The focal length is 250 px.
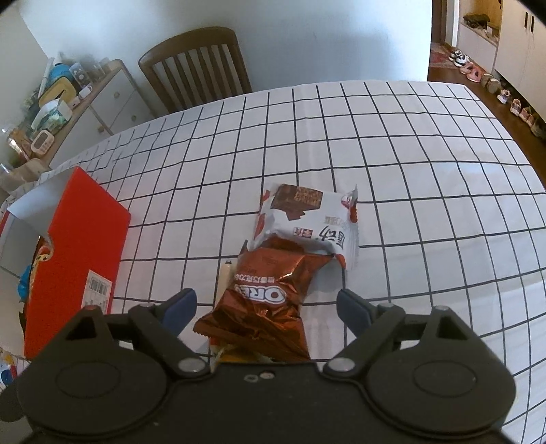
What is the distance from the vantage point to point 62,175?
0.731ft

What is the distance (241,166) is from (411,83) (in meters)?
0.299

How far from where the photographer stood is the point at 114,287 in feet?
0.823

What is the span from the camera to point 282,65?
0.849 m

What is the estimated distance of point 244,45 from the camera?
2.525 feet

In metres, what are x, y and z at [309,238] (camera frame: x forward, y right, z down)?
(0.192, 0.031, 0.004)

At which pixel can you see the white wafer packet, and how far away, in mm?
(306, 219), 202 mm

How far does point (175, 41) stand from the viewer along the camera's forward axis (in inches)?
27.38

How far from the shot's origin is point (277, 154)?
0.284 meters

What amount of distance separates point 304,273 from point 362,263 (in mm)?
60

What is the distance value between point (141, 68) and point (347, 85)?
889 millimetres

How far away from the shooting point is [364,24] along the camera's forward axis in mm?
650

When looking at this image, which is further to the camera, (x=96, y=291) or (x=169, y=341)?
(x=96, y=291)

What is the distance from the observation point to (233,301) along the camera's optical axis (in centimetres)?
16.3

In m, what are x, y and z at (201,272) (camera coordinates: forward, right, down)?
(0.235, -0.064, 0.037)

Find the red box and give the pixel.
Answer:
(74, 245)

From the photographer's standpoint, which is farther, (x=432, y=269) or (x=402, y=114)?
(x=402, y=114)

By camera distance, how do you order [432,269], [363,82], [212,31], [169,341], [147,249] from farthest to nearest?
[212,31], [363,82], [147,249], [432,269], [169,341]

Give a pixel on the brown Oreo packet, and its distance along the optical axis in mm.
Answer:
(263, 304), 156 mm

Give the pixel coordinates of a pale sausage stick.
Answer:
(224, 280)

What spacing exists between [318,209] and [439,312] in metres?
0.141
